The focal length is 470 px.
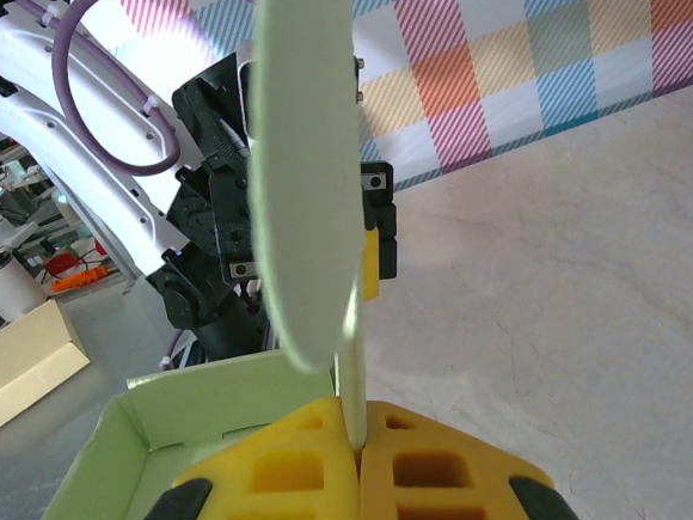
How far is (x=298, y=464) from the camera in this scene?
7.2 cm

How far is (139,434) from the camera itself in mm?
232

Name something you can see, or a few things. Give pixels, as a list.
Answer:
- card (310, 177)

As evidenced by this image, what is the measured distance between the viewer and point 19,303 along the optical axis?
0.83 m

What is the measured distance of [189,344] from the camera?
1.900 ft

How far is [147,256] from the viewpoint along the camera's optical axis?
0.44 m

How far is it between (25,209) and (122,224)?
43.82 inches

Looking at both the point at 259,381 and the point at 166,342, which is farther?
the point at 166,342

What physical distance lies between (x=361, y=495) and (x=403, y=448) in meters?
0.01

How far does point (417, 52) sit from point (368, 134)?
5.57 inches

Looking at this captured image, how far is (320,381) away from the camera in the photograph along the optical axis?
0.23 metres

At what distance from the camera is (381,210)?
268 millimetres

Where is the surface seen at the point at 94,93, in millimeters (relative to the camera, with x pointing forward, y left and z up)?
(360, 195, 129)

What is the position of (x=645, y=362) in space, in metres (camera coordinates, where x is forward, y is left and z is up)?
(0.350, -0.226, -0.077)

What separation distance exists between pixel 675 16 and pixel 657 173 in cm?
32.4

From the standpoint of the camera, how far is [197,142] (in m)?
0.34

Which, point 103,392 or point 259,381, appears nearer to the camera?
point 259,381

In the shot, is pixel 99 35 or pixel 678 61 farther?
pixel 678 61
